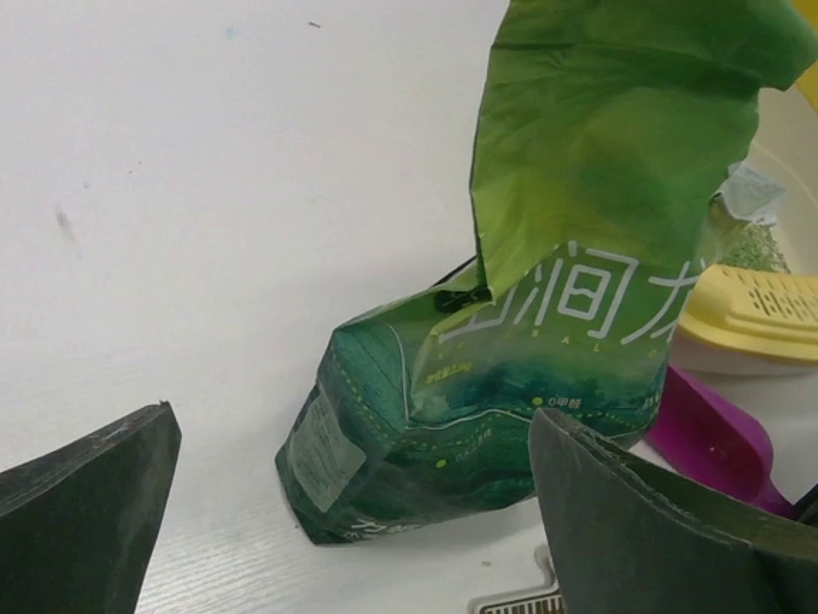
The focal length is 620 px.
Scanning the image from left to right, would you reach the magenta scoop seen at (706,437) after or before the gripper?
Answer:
after
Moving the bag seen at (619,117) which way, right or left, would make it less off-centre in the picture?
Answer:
left
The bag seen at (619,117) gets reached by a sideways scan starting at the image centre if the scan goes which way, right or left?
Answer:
right
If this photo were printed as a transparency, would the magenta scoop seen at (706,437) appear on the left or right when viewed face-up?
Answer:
right
